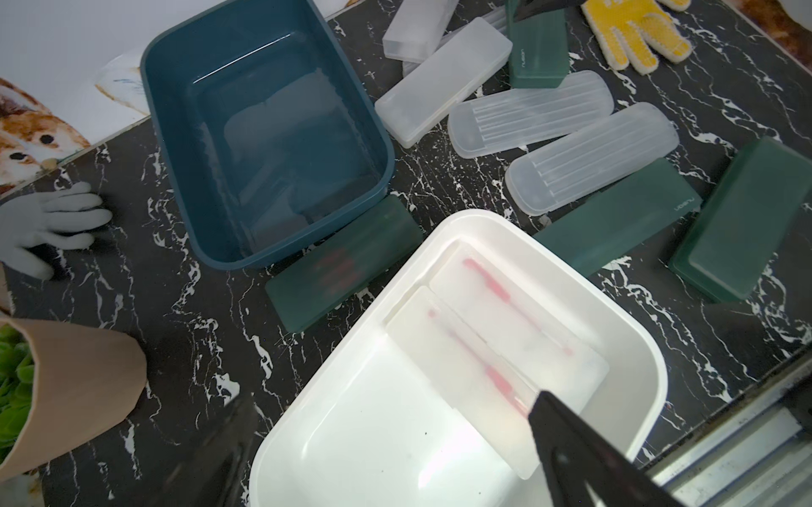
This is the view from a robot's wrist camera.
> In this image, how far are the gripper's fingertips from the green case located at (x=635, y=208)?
The gap between the jaw tips and the green case located at (x=635, y=208) is about 38.4cm.
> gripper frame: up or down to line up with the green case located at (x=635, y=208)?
For pointing at the green case located at (x=635, y=208), the required vertical shift in the end effector's frame is down.
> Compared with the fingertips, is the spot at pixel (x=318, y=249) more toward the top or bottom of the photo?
The spot at pixel (x=318, y=249) is nearer the top of the photo than the fingertips.
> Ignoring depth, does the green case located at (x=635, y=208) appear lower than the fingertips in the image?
No.
